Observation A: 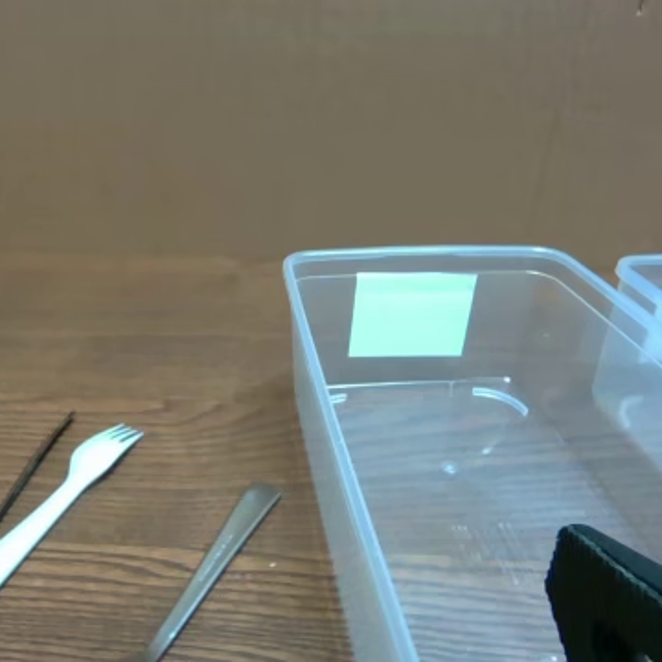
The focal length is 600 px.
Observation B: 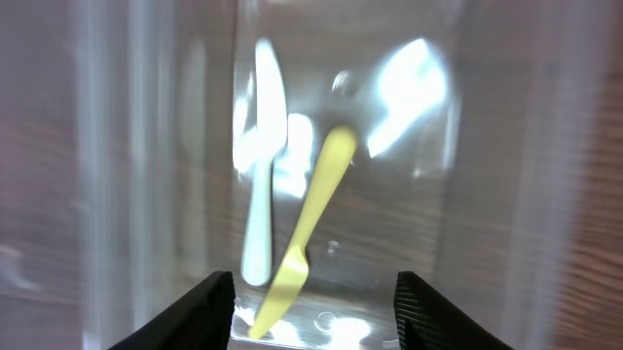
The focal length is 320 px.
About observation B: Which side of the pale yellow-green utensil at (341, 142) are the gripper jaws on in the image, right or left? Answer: Left
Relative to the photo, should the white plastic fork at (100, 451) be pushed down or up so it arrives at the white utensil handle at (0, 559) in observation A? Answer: Down
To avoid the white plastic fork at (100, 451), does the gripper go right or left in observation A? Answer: Right
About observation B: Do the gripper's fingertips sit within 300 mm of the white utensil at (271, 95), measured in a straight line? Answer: Yes
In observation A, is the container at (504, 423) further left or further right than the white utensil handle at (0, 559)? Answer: Right
